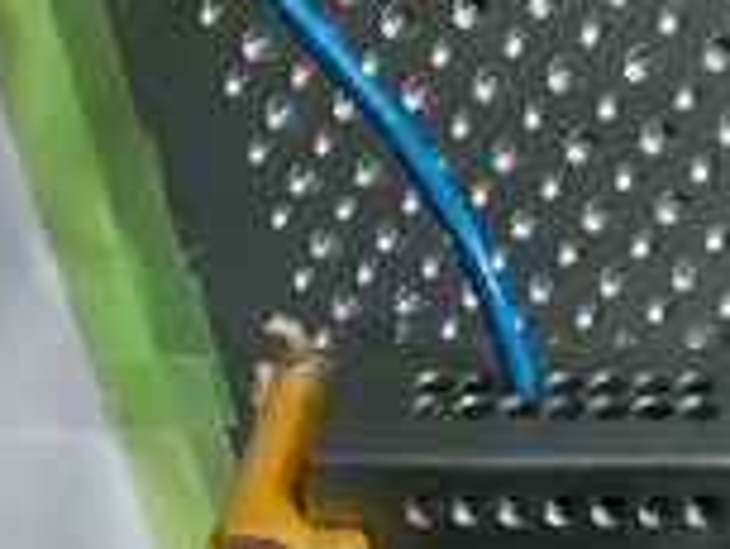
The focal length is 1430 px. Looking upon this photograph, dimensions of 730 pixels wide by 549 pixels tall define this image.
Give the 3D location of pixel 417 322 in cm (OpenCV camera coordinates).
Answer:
(1.5, 1.4, 41.0)

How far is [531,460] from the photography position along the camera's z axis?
0.348ft

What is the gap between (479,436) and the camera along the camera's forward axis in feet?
0.36

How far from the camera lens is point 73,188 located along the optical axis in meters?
0.43

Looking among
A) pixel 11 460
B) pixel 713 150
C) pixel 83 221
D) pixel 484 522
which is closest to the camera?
pixel 484 522

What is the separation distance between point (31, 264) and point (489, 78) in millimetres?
160

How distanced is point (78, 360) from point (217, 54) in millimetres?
120

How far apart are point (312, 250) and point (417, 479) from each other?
0.995 feet

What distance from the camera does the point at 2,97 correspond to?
418mm

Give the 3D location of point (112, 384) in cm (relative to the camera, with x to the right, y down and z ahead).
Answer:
(-7.7, 3.4, 46.0)

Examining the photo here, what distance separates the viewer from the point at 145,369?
1.483 ft

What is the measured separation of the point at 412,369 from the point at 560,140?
253mm

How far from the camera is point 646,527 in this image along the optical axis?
106 millimetres

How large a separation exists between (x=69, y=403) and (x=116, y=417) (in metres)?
0.02

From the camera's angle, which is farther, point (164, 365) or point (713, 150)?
point (164, 365)

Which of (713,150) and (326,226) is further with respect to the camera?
(326,226)

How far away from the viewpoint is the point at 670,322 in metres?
0.38

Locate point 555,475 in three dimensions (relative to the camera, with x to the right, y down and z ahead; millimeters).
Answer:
(14, 15, 106)

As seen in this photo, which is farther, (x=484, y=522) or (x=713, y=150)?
(x=713, y=150)

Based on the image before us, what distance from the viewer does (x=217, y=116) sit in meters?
0.40

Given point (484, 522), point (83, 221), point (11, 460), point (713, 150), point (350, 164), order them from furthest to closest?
point (11, 460)
point (83, 221)
point (350, 164)
point (713, 150)
point (484, 522)

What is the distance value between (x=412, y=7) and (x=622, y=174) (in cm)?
6.9

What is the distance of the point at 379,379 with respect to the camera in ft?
0.39
